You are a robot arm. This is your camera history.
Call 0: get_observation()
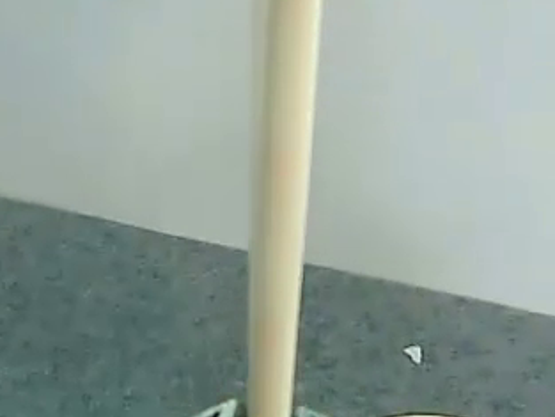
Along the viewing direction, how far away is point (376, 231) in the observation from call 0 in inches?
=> Roughly 18.2 inches from the viewpoint.
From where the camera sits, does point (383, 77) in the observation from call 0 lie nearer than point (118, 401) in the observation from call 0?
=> Yes
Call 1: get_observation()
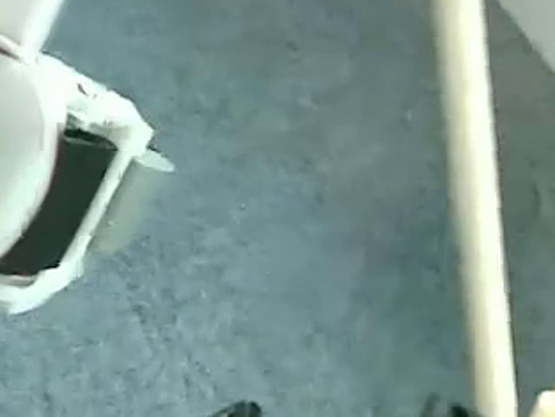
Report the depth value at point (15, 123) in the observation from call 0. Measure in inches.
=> Maybe 21.5 inches.
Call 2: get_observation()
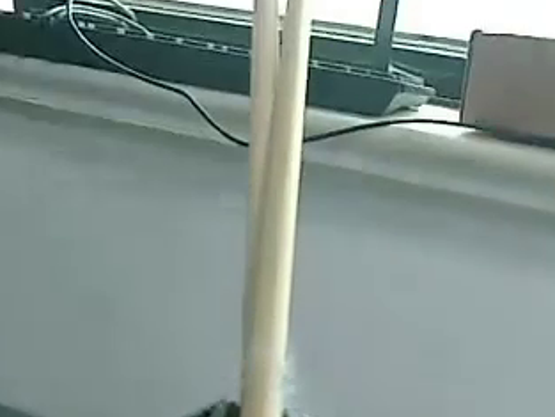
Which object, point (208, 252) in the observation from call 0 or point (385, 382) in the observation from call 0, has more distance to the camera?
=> The more distant is point (208, 252) in the observation from call 0.
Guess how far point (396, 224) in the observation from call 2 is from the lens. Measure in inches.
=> Somewhere near 19.4 inches.
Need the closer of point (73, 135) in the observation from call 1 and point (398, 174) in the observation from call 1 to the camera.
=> It's point (73, 135) in the observation from call 1.
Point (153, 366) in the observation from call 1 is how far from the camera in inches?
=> The camera is 12.8 inches from point (153, 366) in the observation from call 1.
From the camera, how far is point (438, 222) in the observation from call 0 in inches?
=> Close to 17.2 inches.
